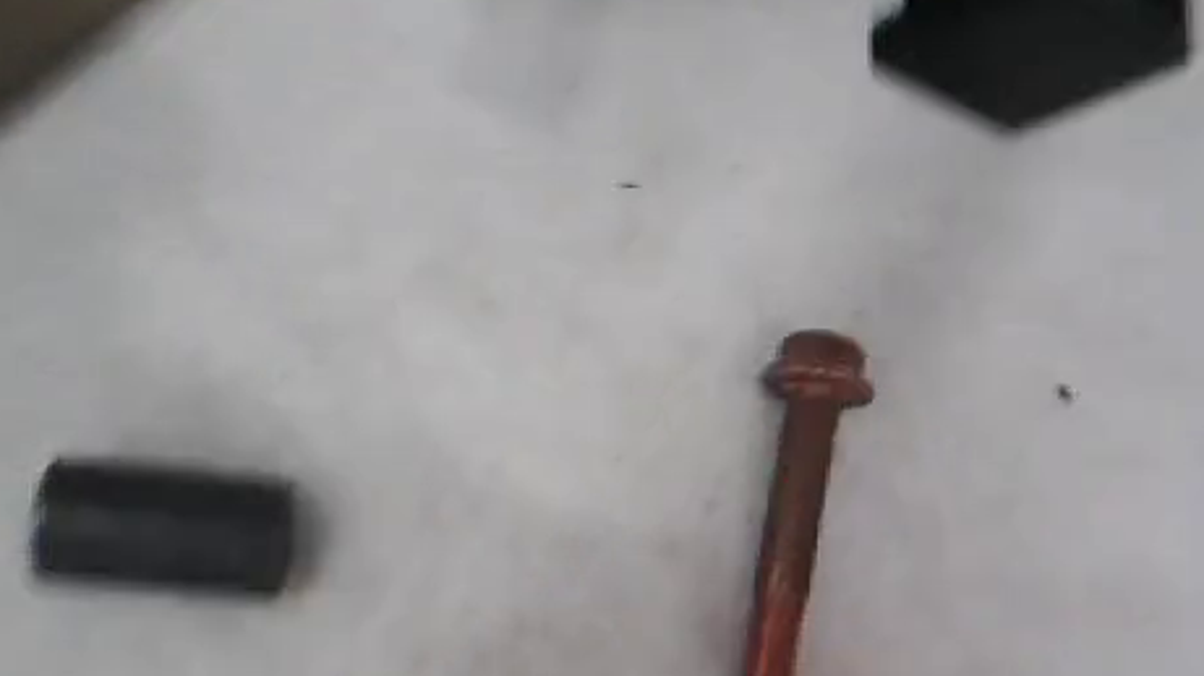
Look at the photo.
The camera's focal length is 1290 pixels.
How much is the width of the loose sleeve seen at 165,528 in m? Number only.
0.018
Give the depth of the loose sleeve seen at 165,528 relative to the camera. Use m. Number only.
0.190
